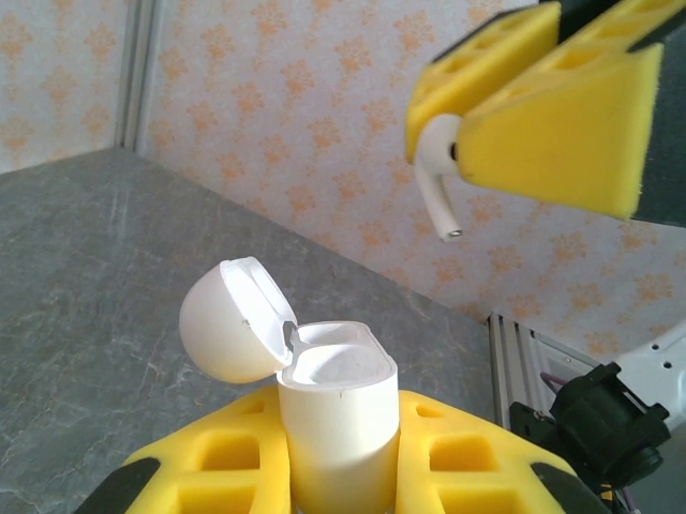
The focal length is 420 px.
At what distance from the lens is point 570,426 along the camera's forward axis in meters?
0.389

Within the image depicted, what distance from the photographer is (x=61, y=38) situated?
22.54 inches

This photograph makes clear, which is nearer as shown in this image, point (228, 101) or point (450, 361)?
point (450, 361)

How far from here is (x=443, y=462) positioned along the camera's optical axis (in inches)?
2.75

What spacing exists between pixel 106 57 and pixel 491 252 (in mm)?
688

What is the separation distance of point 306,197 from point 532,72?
0.652 m

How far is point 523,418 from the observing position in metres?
0.515

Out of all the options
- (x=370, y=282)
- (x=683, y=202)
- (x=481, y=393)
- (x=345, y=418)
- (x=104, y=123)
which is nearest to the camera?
(x=345, y=418)

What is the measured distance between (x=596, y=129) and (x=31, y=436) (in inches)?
15.34

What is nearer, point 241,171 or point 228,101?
point 228,101

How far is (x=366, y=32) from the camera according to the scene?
606 millimetres

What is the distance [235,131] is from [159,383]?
47.6 cm

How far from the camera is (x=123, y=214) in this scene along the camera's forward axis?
571 millimetres

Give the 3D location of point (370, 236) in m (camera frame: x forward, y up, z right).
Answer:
(0.734, 0.038, 0.056)

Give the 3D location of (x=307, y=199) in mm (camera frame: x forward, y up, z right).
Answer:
(738, 102, -54)

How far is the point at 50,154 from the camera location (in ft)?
2.102

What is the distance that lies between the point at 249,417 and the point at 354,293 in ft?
1.796

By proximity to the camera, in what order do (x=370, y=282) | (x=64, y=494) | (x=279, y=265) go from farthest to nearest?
1. (x=370, y=282)
2. (x=279, y=265)
3. (x=64, y=494)

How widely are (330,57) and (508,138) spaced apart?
609 mm

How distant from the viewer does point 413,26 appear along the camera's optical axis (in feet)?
1.926

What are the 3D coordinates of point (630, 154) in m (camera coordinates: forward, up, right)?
(0.085, 0.021, 0.060)

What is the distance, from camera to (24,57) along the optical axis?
0.537 metres

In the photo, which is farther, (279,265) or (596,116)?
(279,265)
